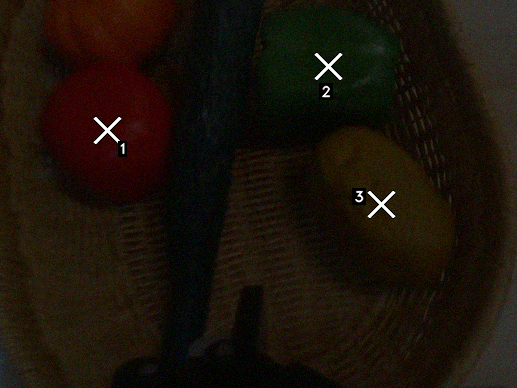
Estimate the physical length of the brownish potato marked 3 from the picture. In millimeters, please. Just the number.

93

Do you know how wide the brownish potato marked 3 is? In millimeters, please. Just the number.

61

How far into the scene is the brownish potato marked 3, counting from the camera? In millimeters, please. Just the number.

296

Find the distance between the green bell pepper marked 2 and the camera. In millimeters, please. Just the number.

316

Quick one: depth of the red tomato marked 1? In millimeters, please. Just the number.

321

